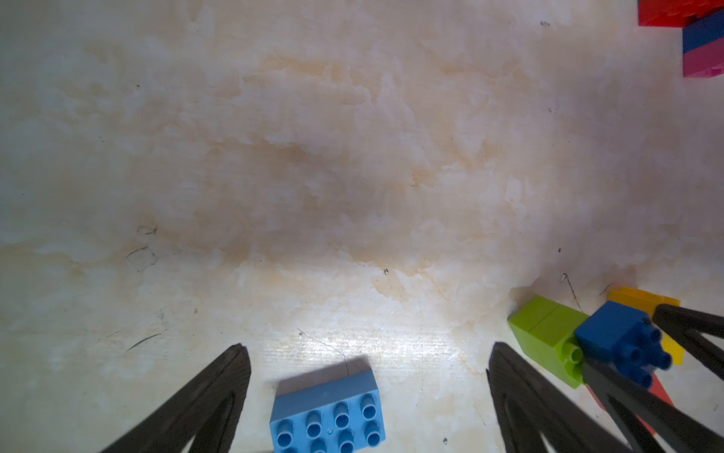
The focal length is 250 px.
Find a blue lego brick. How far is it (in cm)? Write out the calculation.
Pixel: (325, 419)
Edges: (272, 434), (380, 406)
Span in the image = √((380 − 272)² + (434 − 406)²) = 112 px
True span ≈ 6.3 cm
Depth = focal length × true span / span in the image = 250 × 6.3 / 112 = 14.1 cm
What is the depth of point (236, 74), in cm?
14.8
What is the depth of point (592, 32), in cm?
19.5
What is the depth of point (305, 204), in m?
0.16
